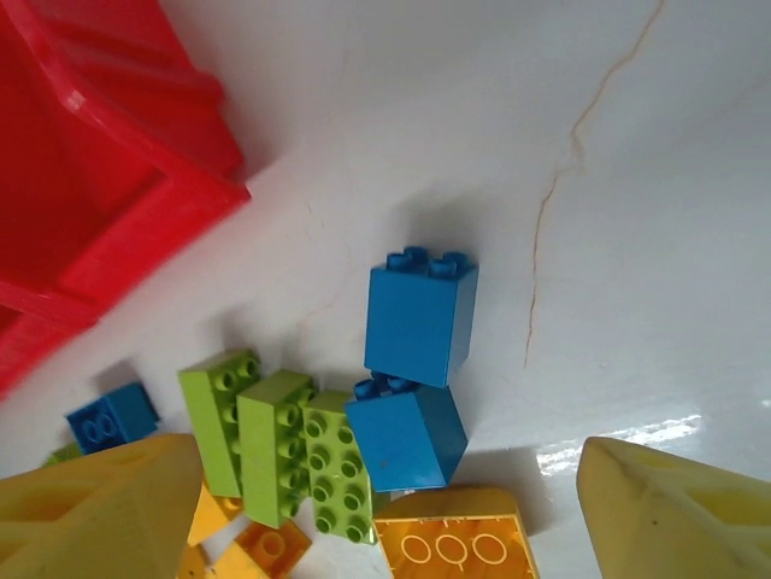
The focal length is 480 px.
quick one: does the yellow lego seen at (459, 531) move right or left to get to the lime green plastic lego brick seen at (274, 465)?
=> Left.
which way from the jaws is the blue lego seen at (422, 296) in the image, right or left?
=> Right.
In the camera frame, which vertical direction should the end effector take to avoid the yellow lego seen at (459, 531): down or up?
=> Up.
Judging by the image, which way, down or up, should the blue lego seen at (422, 296) go to reach the lime green plastic lego brick seen at (274, 465)?
=> Down.
Moving the gripper 0.039 m ahead, are its fingertips left short of the blue lego seen at (422, 296)?
=> Yes.
